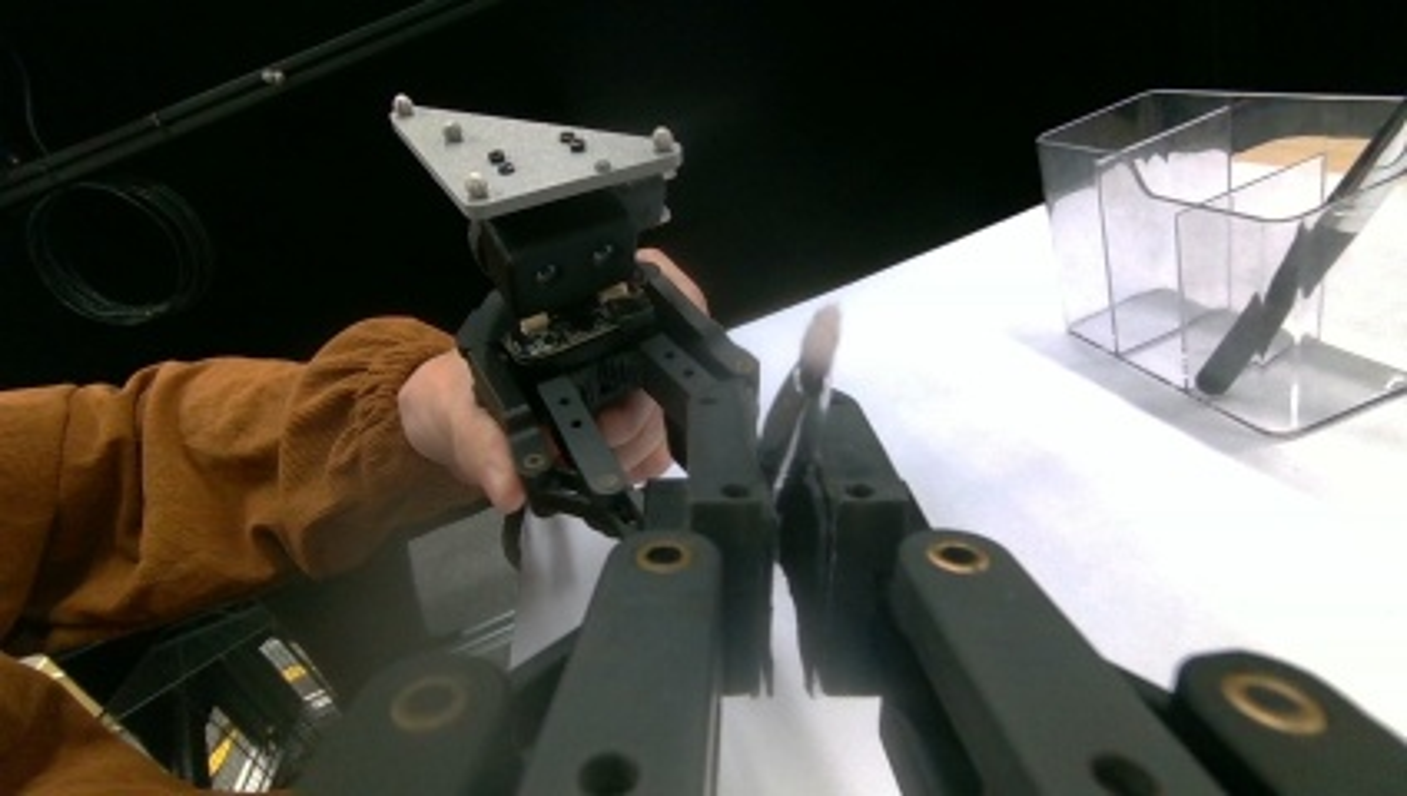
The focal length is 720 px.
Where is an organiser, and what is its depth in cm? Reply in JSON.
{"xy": [1232, 263], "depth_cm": 24.2}
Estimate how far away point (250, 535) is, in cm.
36.1
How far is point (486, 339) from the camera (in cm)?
23.3
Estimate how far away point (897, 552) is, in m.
0.073
